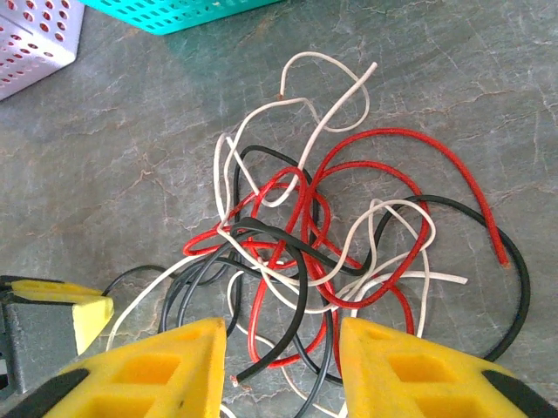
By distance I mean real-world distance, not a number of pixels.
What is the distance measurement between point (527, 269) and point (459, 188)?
4.6cm

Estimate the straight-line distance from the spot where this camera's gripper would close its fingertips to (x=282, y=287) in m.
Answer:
0.11

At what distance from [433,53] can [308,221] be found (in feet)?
0.39

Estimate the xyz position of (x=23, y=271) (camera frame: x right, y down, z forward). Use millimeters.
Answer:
(-257, 65, 336)

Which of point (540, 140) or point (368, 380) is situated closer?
point (368, 380)

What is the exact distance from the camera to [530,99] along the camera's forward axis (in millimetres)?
160

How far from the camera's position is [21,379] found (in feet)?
0.66

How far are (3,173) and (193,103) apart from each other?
29.9 centimetres

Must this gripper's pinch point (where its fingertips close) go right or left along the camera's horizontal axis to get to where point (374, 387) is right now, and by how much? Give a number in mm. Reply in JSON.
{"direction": "right", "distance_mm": 17}

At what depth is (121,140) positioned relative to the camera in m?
0.31

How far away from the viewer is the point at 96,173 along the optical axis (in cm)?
31.4

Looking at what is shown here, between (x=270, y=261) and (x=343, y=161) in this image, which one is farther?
(x=343, y=161)

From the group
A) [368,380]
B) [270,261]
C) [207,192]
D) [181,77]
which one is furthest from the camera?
[181,77]

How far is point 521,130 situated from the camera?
0.16m

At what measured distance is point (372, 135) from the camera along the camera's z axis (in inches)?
7.64

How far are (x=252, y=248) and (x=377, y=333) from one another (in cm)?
12.7

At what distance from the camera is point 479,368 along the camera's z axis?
0.06 metres

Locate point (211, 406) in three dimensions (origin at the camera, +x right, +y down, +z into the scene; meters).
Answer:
(-0.016, 0.045, 0.076)

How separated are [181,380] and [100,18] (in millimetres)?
437

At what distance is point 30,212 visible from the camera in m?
0.35

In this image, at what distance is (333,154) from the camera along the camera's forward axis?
19.6 cm

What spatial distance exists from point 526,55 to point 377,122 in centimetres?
7.6

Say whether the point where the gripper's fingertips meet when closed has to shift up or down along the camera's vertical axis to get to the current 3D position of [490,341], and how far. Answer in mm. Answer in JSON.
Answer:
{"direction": "down", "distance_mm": 24}

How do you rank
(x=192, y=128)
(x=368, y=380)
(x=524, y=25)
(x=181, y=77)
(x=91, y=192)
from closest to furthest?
1. (x=368, y=380)
2. (x=524, y=25)
3. (x=192, y=128)
4. (x=181, y=77)
5. (x=91, y=192)

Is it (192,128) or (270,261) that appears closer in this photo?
(270,261)

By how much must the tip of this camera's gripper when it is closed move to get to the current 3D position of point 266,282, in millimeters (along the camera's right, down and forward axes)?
(-7, -3, 49)

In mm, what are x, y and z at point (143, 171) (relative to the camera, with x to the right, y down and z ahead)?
(-116, -29, 283)
